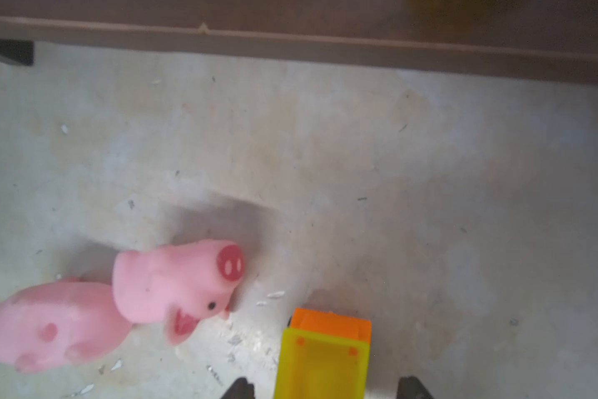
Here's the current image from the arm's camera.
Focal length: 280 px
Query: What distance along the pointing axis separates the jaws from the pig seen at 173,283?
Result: Estimated 9 mm.
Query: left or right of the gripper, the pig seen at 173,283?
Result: Should be left.
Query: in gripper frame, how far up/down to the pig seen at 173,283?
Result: You'd move 30 mm up.
